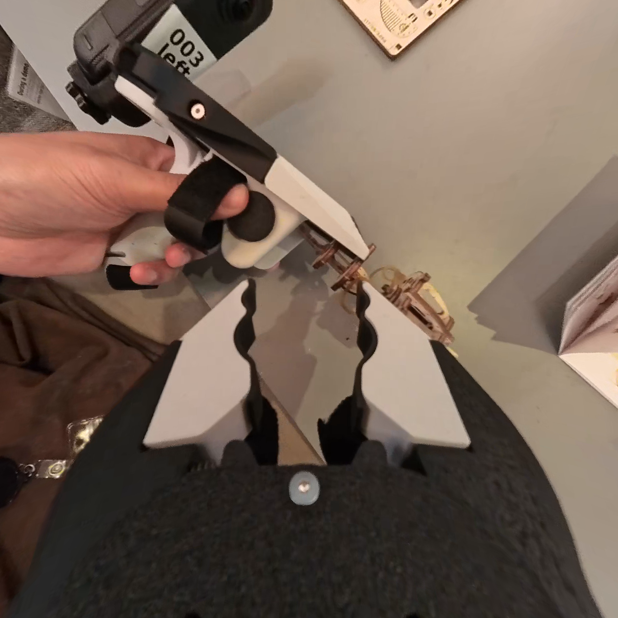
Query: How far into the scene is the assembly @ column 337, row 267, counting from the camera (inches)? No need to be exact.
Result: 6
Query: I want to know how far the open booklet @ column 595, row 334 is from the camera. Report lengths in inches. No need to be exact.
Result: 7
Query: What is the distance between the camera and the wooden parts sheet @ column 401, row 23 (inches)? No need to be exact.
Result: 8
Query: Find the real distance, not the image one, between the assembly @ column 337, row 267 and the wooden parts sheet @ column 401, row 23. Report lengths in inches. No need to be exact.
Result: 9
Query: the surface at column 101, row 289 or the surface at column 386, row 359 nearer to camera
Result: surface at column 386, row 359
Query: Does the surface at column 386, row 443 sit beyond the 1.9 in mark from the camera? Yes or no?
Result: yes
